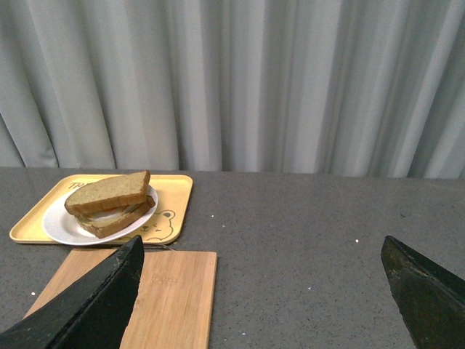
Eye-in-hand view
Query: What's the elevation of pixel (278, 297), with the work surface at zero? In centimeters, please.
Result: roughly 0 cm
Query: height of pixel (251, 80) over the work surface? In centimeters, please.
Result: roughly 22 cm
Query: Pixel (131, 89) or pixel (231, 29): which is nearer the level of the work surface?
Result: pixel (131, 89)
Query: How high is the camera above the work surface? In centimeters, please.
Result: roughly 35 cm
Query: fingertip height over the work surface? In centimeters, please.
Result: roughly 28 cm
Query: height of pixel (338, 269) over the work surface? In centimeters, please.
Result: roughly 0 cm
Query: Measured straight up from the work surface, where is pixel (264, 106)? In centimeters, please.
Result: roughly 17 cm
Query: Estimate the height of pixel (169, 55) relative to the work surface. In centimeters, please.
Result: roughly 27 cm
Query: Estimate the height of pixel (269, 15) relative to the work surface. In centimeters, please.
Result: roughly 35 cm
